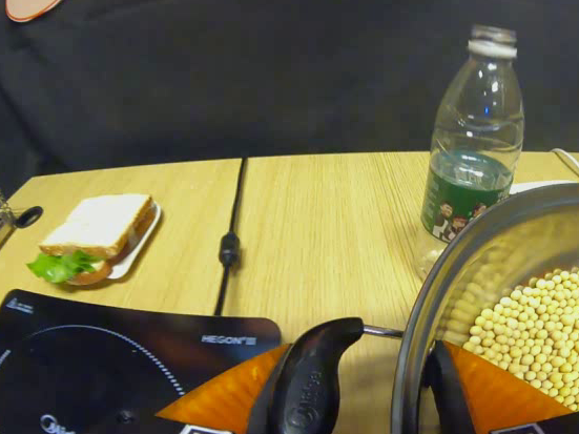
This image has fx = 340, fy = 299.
Estimate how far from the lens the black handle seen at 308,408 is. Roughly is fine. Tell me briefly.
=> 91 millimeters.
How far back from the lens is the spot at 144,26? Roughly is fine. Tell me briefly.
=> 381 millimeters or so.
If I'm looking through this camera, how far away is the spot at 471,377? Roughly is fine. Tell me briefly.
=> Maybe 94 millimeters.
Is the spot at 276,21 out past 600 millimeters from the camera?
=> No.
From where this photo was taken, how far away is the spot at 371,244? Roughly is fine. Answer in a sentence.
=> Its depth is about 325 millimeters.
Taking depth into account, what's the distance between the spot at 402,396 and the black handle seen at 308,408? Roughly is fine. Tell me briefly.
=> Close to 33 millimeters.
The spot at 471,377 from the spot at 434,353, distance? Roughly is fine. Tell me briefly.
=> About 24 millimeters.
I want to know how far the spot at 152,31 is from the camera. Roughly is fine. Tell me briefly.
=> About 387 millimeters.
